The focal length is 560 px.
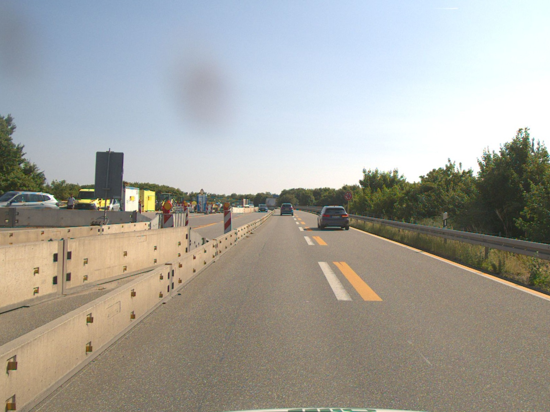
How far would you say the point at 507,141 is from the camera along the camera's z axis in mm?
26417

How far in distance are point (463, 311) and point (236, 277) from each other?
506 cm

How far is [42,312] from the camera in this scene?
780cm

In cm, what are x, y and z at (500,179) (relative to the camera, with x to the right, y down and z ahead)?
(1018, -115, 2455)

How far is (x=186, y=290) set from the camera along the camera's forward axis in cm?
989

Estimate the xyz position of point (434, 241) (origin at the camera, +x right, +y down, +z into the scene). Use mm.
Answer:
(5623, 1213, 19332)

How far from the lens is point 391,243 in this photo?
2224 cm

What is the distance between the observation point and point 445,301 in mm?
8920

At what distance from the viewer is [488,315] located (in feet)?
25.8

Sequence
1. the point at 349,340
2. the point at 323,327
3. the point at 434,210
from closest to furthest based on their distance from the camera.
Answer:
the point at 349,340 → the point at 323,327 → the point at 434,210

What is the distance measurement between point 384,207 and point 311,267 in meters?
44.2

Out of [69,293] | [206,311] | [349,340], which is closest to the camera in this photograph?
[349,340]

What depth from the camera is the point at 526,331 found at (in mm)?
6787

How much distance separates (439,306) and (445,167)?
37.5 meters

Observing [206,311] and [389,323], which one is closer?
[389,323]

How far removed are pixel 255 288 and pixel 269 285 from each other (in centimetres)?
31

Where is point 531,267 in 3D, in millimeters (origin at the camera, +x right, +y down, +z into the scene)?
(6012, 1382, 12725)

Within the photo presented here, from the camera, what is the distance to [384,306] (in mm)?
8536

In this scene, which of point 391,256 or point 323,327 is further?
point 391,256

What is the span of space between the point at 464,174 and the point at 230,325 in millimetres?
33288

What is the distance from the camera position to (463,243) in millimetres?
16309

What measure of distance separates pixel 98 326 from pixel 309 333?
2462 mm

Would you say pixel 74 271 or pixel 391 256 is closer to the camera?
pixel 74 271
